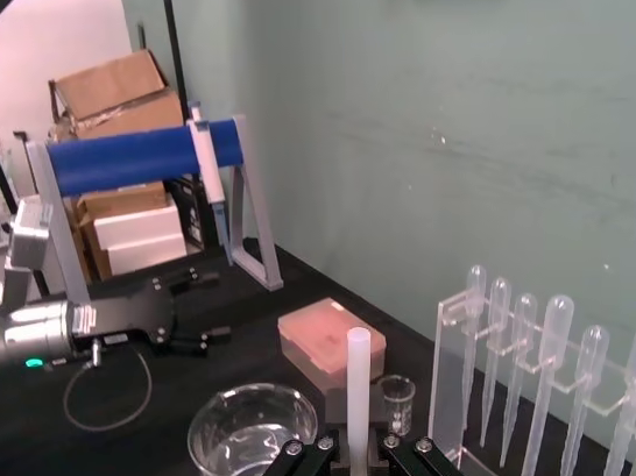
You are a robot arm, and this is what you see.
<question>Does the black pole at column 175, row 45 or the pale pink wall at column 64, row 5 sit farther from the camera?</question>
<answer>It's the pale pink wall.</answer>
